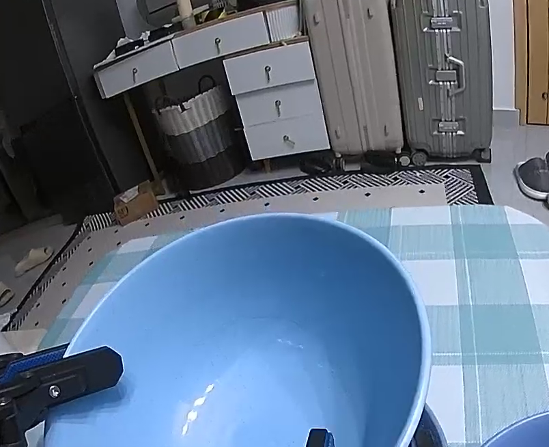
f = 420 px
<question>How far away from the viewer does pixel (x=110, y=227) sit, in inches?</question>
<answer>About 90.6 in</answer>
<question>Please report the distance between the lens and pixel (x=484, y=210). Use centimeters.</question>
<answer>About 58.3 cm</answer>
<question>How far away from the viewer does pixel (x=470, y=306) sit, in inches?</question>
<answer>About 16.9 in</answer>
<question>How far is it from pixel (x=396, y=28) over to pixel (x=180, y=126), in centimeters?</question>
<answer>About 115.3 cm</answer>
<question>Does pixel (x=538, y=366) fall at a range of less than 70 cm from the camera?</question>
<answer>Yes</answer>
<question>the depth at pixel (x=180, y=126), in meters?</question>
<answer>About 2.157 m</answer>
